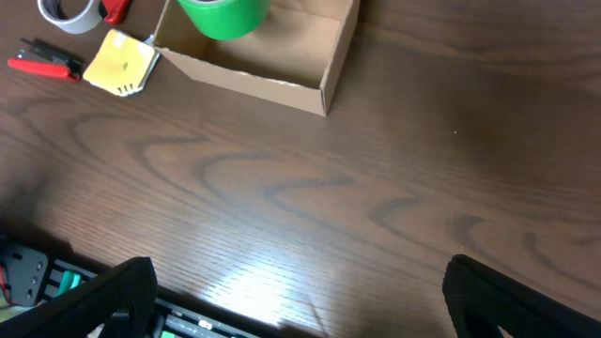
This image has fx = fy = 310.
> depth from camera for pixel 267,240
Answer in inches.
15.0 in
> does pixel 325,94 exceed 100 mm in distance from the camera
yes
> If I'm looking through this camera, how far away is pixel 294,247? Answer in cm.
37.5 cm
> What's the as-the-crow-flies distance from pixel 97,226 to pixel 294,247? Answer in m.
0.272 m
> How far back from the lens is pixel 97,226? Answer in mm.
411 mm
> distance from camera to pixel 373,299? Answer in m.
0.356 m
